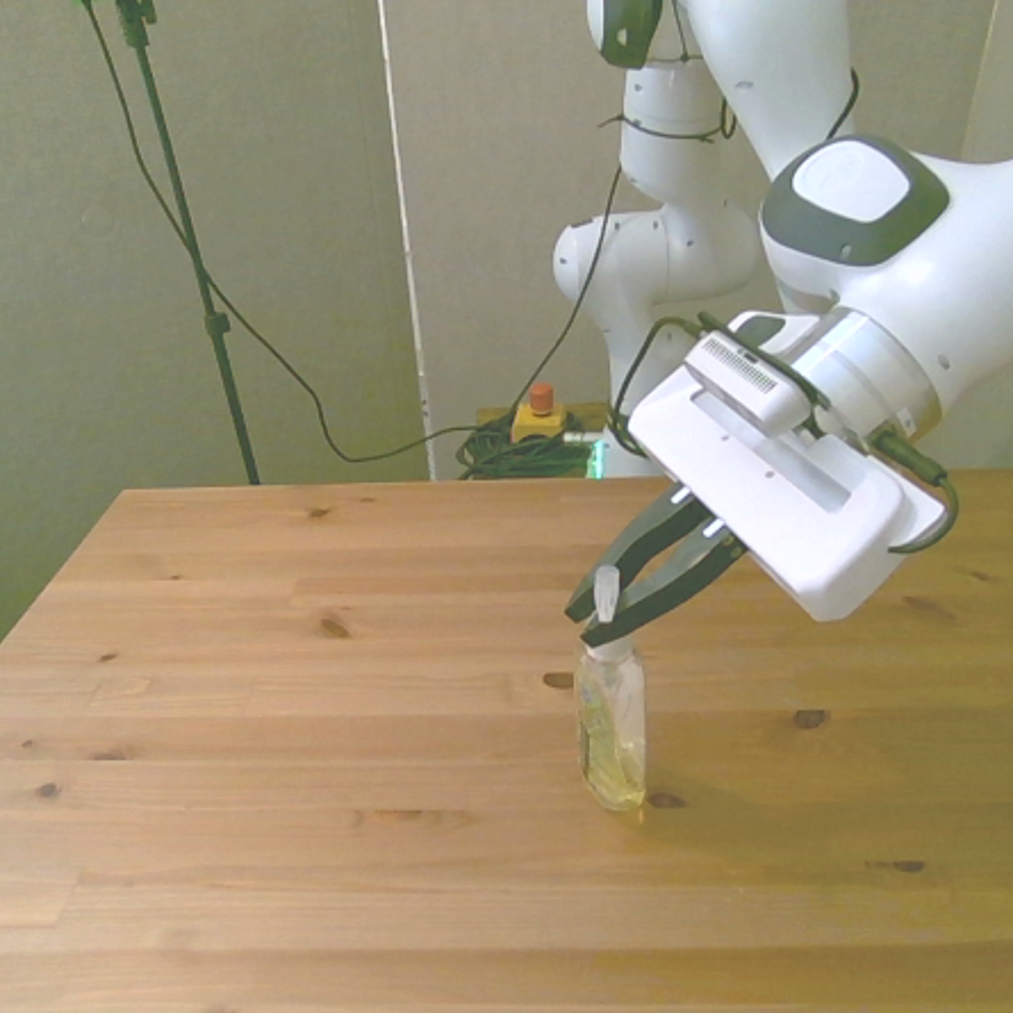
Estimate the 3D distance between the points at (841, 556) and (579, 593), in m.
0.15
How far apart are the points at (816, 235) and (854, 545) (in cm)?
18.5
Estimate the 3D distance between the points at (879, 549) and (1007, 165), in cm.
22.7
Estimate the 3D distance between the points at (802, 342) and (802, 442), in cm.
5.6
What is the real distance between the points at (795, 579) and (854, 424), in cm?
9.1
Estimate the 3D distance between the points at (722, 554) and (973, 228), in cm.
20.9
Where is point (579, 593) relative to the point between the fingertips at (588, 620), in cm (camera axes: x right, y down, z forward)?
-0.5, -1.6, 0.1
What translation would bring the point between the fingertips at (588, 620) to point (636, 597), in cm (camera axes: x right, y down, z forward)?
2.5, -1.5, -2.4
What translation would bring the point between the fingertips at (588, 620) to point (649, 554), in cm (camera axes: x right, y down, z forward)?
3.6, -3.8, -0.1
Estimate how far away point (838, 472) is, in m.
0.45
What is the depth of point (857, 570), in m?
0.42
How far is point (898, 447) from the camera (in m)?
0.46
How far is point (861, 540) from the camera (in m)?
0.42
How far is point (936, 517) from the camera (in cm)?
42.5
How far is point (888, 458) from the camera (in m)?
0.46
